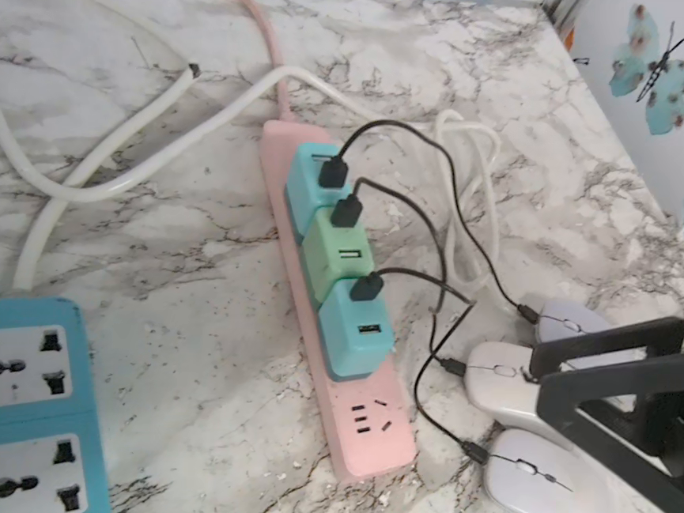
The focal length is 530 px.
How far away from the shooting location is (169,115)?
412 millimetres

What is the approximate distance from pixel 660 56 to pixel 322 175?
1.721 feet

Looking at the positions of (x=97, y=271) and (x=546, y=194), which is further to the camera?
(x=546, y=194)

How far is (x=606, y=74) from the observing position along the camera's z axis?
68.4cm

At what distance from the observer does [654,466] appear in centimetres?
15.9

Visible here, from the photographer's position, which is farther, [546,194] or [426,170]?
[546,194]

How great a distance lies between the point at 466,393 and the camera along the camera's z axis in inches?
14.48

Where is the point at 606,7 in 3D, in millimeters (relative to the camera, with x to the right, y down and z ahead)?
(340, -301, 673)

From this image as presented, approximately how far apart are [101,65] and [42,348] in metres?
0.197

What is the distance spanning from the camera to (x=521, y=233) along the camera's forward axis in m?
0.467

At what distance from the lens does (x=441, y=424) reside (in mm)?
351

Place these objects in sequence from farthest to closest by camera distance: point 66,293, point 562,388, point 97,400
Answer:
point 66,293
point 97,400
point 562,388

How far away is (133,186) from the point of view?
0.351 m

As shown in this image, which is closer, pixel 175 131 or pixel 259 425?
pixel 259 425

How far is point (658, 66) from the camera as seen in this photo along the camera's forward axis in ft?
2.023

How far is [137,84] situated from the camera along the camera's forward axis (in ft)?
1.363

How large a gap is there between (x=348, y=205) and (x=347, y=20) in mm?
273

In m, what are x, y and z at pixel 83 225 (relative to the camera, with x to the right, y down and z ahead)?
(-0.134, -0.011, 0.355)

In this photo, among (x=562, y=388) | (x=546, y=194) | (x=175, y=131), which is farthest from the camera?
(x=546, y=194)

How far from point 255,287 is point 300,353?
0.048 metres

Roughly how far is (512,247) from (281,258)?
0.652 ft

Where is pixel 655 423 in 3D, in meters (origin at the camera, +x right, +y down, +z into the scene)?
(0.117, 0.058, 0.172)

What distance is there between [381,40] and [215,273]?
278 millimetres
